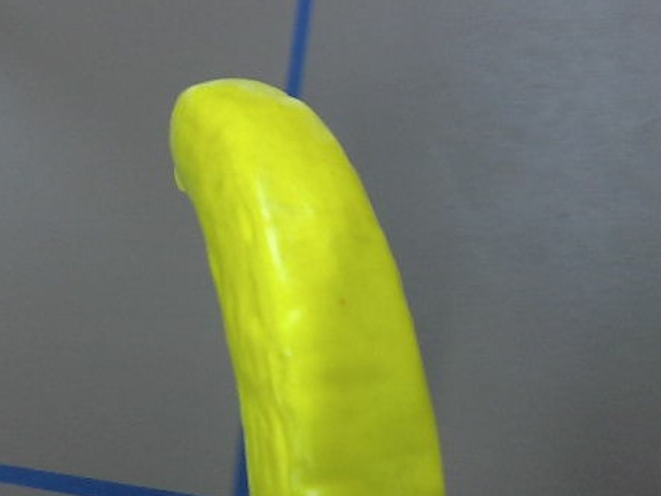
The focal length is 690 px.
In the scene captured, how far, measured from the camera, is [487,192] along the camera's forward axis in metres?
0.383

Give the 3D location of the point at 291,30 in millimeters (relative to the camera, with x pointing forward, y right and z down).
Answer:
(452, -26, -142)

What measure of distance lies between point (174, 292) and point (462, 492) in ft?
0.641

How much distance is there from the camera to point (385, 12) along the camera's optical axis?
439 millimetres

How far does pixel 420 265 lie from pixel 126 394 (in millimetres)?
183

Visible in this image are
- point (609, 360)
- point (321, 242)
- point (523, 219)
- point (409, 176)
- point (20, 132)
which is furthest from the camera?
point (20, 132)

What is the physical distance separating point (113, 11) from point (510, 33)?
0.280 meters

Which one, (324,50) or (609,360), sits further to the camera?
(324,50)

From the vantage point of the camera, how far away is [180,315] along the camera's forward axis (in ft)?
1.320

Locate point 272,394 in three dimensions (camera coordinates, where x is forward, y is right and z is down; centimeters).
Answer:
(11.5, -1.0, 2.5)

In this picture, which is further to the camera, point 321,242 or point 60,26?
point 60,26

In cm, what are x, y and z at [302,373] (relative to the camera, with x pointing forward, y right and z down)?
(11.2, -0.5, 2.1)

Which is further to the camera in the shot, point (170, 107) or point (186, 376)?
point (170, 107)

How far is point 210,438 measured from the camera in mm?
373

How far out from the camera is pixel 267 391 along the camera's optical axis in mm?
117

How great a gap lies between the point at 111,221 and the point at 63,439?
137 mm

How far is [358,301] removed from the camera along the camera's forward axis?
0.384 ft

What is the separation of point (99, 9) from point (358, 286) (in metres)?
0.457

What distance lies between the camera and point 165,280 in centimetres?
41.3

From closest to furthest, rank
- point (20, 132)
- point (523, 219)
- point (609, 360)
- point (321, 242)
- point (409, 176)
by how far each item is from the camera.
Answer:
1. point (321, 242)
2. point (609, 360)
3. point (523, 219)
4. point (409, 176)
5. point (20, 132)

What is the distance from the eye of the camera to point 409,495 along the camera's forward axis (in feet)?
0.373

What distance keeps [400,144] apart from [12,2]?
0.337 metres

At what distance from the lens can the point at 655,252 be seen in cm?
35.2
